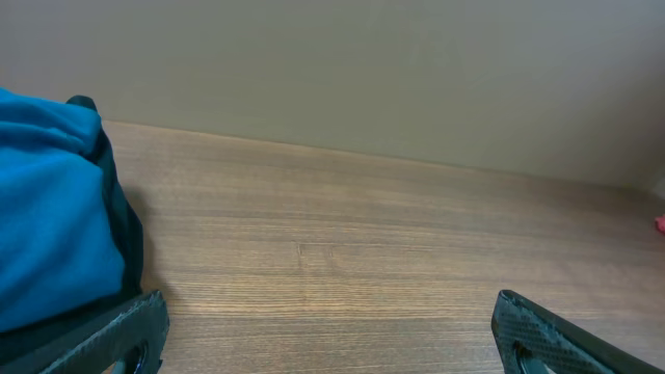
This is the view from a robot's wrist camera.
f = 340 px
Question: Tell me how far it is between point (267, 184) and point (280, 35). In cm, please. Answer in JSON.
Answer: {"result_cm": 23.0}

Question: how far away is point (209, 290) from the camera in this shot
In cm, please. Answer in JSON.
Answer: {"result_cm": 30.2}

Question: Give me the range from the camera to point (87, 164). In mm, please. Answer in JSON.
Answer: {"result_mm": 223}

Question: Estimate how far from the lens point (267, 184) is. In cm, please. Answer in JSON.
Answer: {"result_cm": 47.7}

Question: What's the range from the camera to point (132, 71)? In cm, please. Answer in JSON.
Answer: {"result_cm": 50.5}

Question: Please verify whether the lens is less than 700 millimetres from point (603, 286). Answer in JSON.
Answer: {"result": true}

